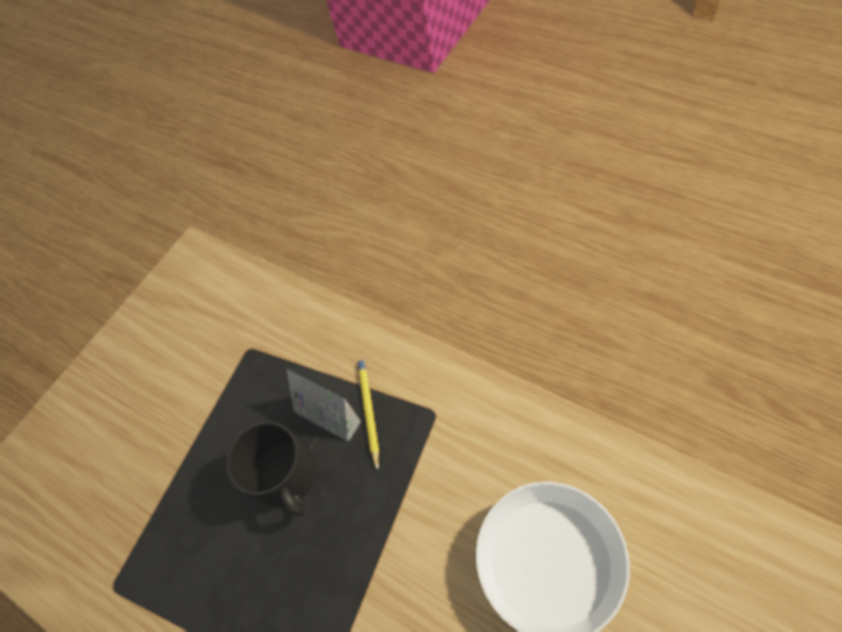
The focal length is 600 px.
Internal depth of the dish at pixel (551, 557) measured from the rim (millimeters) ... 35
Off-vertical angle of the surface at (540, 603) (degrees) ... 90
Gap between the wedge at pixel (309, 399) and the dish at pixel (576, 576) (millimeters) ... 192
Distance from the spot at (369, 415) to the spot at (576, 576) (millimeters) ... 289
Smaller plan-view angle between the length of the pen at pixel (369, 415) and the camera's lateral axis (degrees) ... 79
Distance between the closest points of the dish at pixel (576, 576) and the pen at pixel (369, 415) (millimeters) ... 144
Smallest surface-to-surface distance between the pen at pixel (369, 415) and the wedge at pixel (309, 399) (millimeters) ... 8
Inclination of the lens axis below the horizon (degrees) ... 60
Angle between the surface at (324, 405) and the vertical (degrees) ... 20
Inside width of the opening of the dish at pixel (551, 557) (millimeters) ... 144
